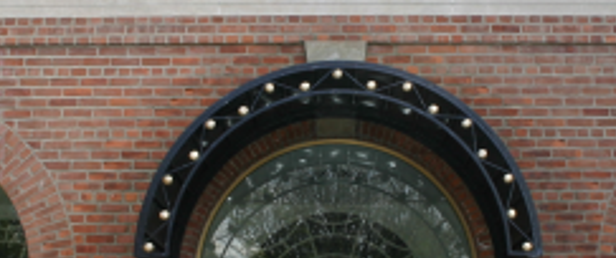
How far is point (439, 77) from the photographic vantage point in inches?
347

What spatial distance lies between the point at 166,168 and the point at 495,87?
282 cm

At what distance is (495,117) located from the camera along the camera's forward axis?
8.75 metres

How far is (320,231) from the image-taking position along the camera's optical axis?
29.3 ft

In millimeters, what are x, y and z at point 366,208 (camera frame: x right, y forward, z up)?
(475, 8953, -651)

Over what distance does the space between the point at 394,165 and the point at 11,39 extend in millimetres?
3260

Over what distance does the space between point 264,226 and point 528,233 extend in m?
2.29

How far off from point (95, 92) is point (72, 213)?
1.00 metres

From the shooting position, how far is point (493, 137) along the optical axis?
7.72 metres

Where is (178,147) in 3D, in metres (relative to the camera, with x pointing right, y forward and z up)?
(-0.91, 7.76, -0.14)

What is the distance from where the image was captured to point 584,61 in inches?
349

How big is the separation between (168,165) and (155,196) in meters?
0.23

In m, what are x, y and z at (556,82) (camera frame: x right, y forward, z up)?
(1.99, 8.84, 0.37)

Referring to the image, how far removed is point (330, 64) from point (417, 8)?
1.26 m

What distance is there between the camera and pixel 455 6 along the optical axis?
352 inches

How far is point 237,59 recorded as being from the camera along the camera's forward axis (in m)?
8.89

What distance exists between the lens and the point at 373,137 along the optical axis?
353 inches

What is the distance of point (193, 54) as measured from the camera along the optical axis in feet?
29.2
